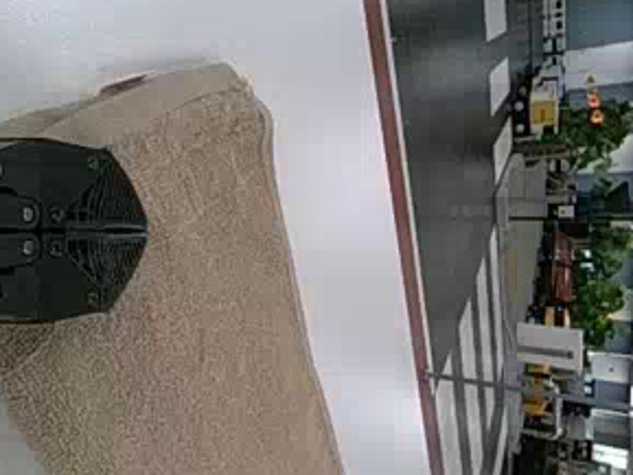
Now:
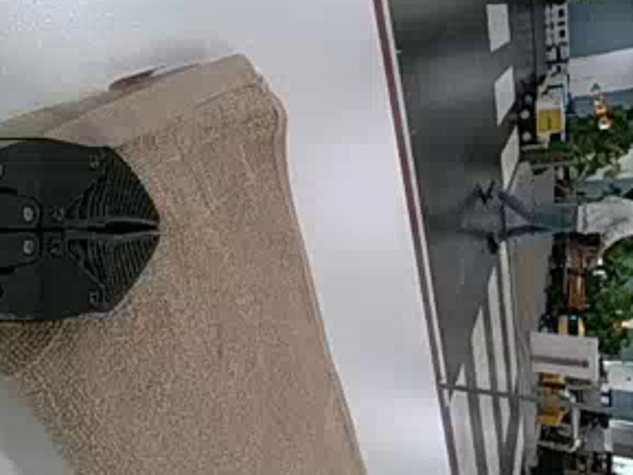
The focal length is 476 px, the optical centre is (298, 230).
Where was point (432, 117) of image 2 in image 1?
[424, 108]
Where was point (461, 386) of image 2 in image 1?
[447, 375]
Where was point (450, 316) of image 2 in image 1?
[437, 307]
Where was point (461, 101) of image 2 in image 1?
[454, 92]
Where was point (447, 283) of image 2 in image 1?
[436, 274]
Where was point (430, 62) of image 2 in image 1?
[424, 52]
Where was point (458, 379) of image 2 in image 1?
[445, 369]
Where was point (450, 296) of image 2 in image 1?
[438, 287]
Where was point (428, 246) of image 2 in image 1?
[417, 237]
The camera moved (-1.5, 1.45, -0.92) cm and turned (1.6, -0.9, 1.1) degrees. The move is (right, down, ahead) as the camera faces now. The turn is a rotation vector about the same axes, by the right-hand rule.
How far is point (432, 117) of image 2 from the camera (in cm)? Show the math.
In image 1: (424, 108)
Lens distortion: small
With the camera's turn undone = (424, 108) rotated by (-1.6, 0.9, -1.1) degrees = (429, 119)
Parallax in x = 429 - 432 = -3 px, too small to triangulate
Depth ≈ 306.1 cm
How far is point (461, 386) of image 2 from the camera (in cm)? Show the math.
In image 1: (447, 375)
Lens distortion: small
With the camera's turn undone = (447, 375) rotated by (-1.6, 0.9, -1.1) degrees = (460, 387)
Parallax in x = 460 - 461 = -1 px, too small to triangulate
Depth ≈ 332.6 cm
